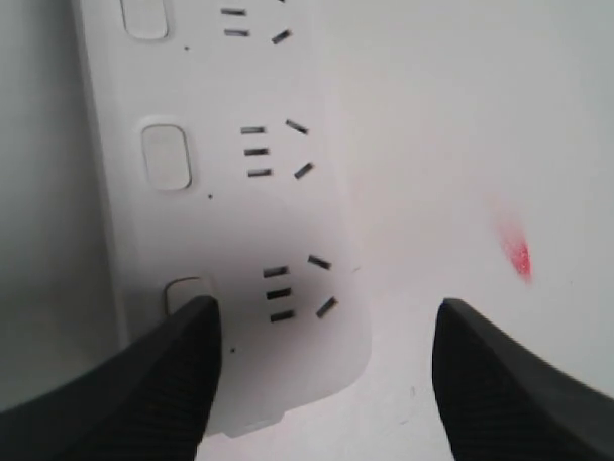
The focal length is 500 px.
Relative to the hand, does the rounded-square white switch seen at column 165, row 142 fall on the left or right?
I'm going with left.

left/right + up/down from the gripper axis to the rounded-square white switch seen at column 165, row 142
You'd move 0.043 m to the left and 0.047 m up.

